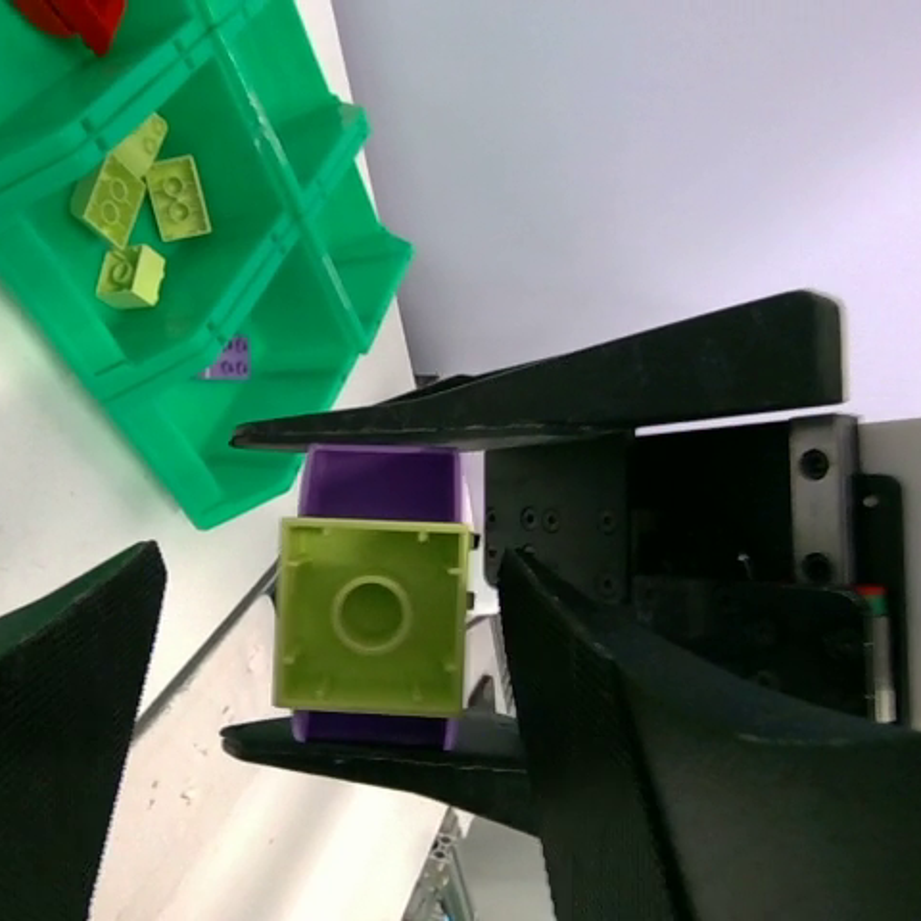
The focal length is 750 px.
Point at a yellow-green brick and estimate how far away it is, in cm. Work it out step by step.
Location: (131, 279)
Endpoints: (123, 307), (139, 244)
Size in the image = sqrt((139 - 123)^2 + (307 - 244)^2) = 65 px
True size: about 3.8 cm
Distance = focal length * true size / size in the image = 750 * 3.8 / 65 = 43.8 cm
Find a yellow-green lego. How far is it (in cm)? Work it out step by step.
Location: (369, 634)
Endpoints: (278, 613), (464, 620)
Size in the image = sqrt((464 - 278)^2 + (620 - 613)^2) = 186 px
True size: about 3.6 cm
Distance = focal length * true size / size in the image = 750 * 3.6 / 186 = 14.5 cm
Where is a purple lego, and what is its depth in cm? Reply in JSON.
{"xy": [378, 484], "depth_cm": 15.3}
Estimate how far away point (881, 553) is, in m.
0.14
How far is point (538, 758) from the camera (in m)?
0.11
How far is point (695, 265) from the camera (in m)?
0.70
